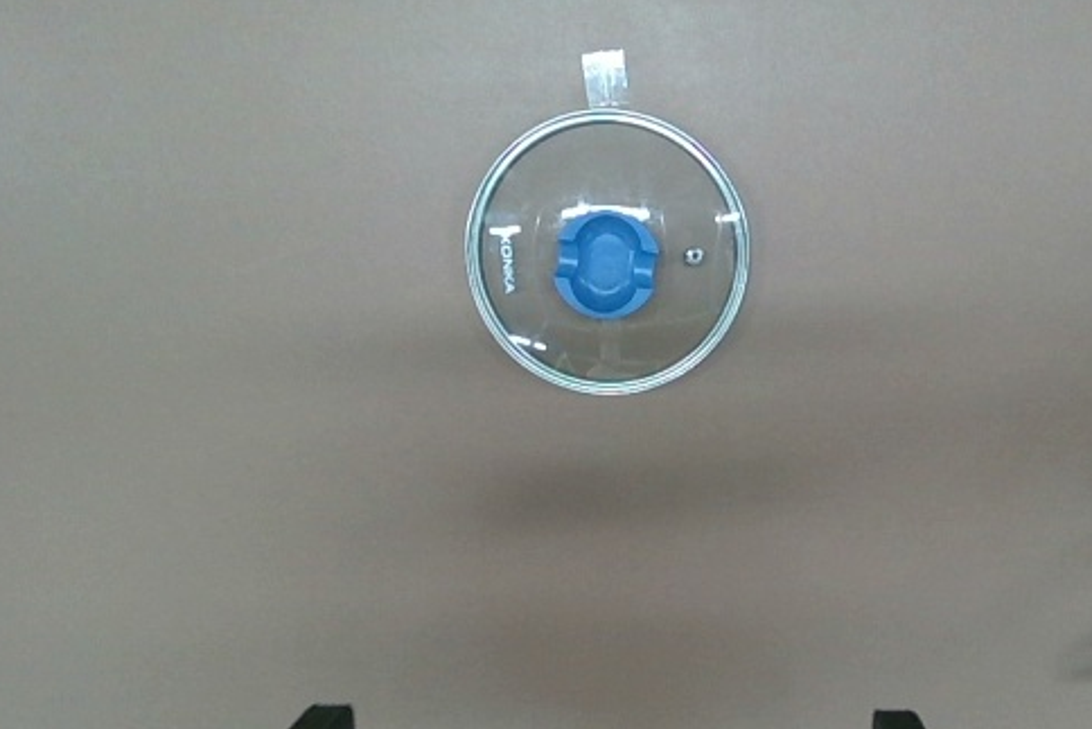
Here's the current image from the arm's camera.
Q: What depth does the camera see the lid at 610,253 at? Roughly is fine.
A: 49cm
Q: Before I do anything, I need to know how wide the lid at 610,253 is. Roughly is fine.
A: 17cm
